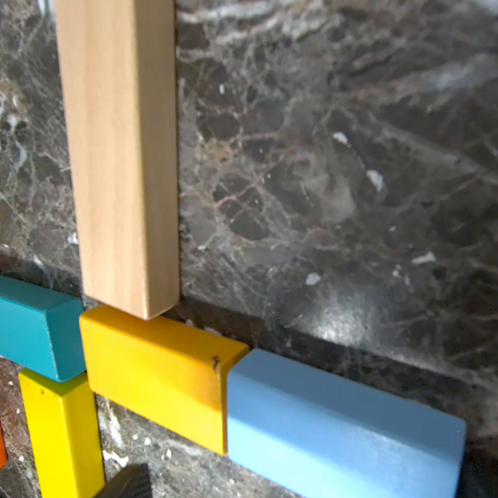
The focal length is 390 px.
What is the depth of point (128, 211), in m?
0.107
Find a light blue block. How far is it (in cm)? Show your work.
Position in the image: (363, 450)
Endpoints: (227, 408), (454, 493)
Size in pixels = sqrt((454 - 227)^2 + (493 - 408)^2) = 242 px
True size ≈ 5.9 cm
Distance = focal length * true size / size in pixels = 390 * 5.9 / 242 = 9.5 cm
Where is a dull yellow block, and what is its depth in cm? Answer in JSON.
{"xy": [62, 419], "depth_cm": 15.6}
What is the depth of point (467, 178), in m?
0.079
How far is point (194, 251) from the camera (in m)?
0.119
